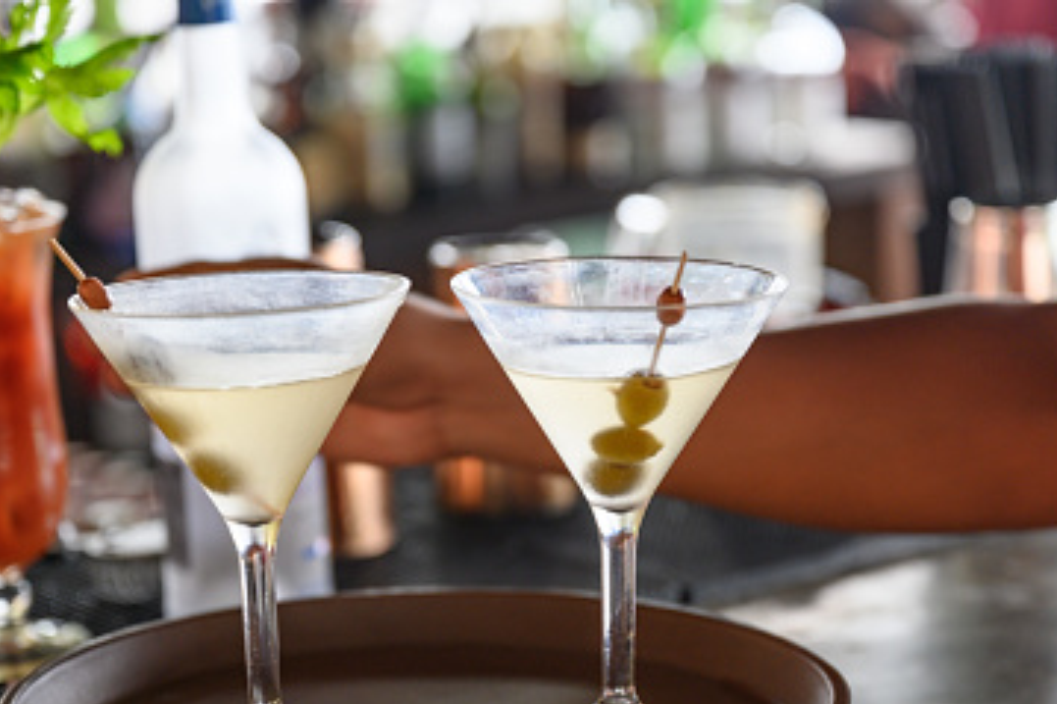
How long is the olive on cocktail pick @ column 637, row 407 in centimetres? Just the number.
Answer: 8.2
how wide would u say the olive on cocktail pick @ column 637, row 407 is
In centimetres, please. Just the number.
Answer: 1.5
I need the width of the wooden cocktail skewer @ column 669, row 310. In centimetres, please. Just the number.
Answer: 0.9
Estimate, in the real 3D scene, the distance from the olive on cocktail pick @ column 637, row 407 to the martini glass @ column 248, row 460. In centimetres, please. Just the number.
Answer: 12.8
